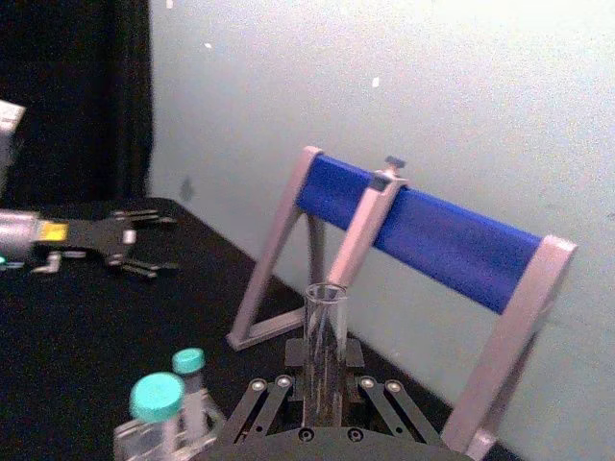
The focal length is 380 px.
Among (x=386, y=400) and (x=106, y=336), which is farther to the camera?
(x=106, y=336)

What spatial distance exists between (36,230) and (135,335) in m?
0.177

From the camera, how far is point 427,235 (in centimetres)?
34.9

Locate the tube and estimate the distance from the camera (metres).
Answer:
[324, 351], 0.138 metres

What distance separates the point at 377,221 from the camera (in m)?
0.364

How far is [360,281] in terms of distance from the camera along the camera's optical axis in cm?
56.7

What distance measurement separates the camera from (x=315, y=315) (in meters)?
0.138

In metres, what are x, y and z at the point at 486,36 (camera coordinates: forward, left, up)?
(0.396, -0.192, 0.205)

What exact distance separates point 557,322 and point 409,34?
0.366 metres

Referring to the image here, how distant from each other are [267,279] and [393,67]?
31.4 cm

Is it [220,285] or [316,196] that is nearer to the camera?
[316,196]

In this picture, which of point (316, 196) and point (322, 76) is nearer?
point (316, 196)

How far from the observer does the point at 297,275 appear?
67.2cm

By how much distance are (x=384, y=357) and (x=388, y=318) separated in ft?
0.192

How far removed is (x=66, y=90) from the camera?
2.869 feet

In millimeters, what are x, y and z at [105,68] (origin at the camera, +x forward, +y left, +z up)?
(915, 488, 396)

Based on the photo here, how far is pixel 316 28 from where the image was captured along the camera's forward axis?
1.833 feet

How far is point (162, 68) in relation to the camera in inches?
36.15
